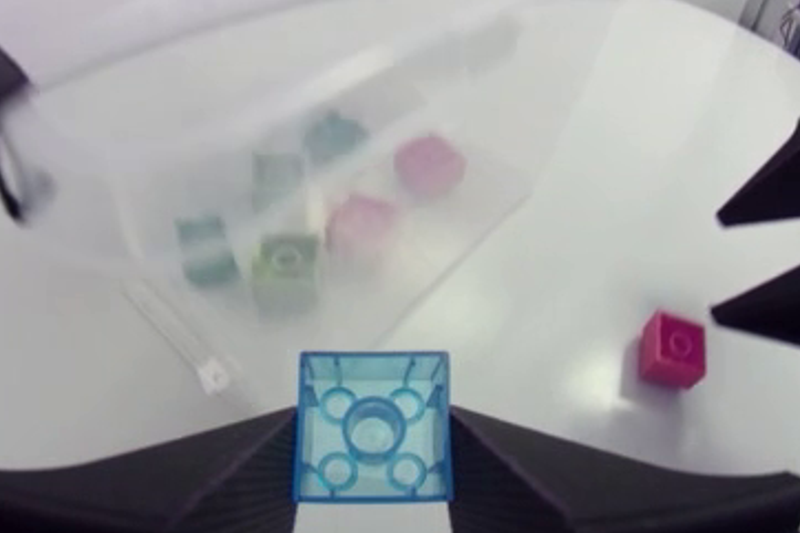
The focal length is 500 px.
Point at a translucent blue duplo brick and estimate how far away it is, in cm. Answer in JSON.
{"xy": [374, 427], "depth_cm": 10.1}
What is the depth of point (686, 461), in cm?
20.6
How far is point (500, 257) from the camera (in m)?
0.28
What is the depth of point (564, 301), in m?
0.26
